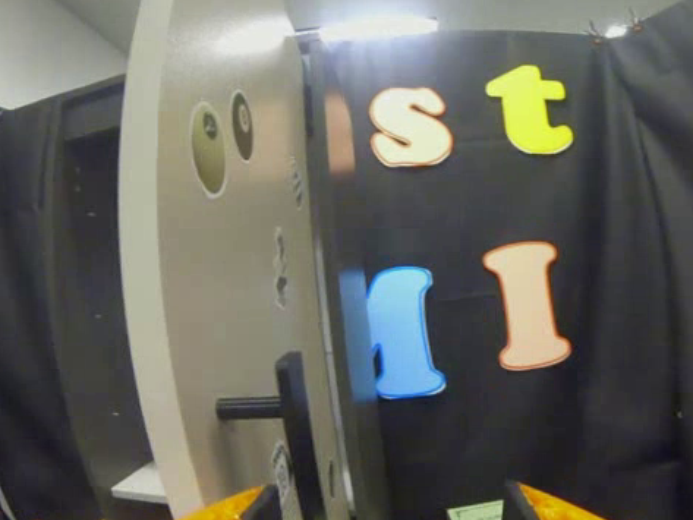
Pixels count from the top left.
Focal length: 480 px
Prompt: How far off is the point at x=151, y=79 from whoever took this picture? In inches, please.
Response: About 5.4 in

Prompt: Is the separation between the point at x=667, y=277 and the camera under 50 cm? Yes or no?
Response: No

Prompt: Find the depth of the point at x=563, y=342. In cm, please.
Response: About 88.9 cm

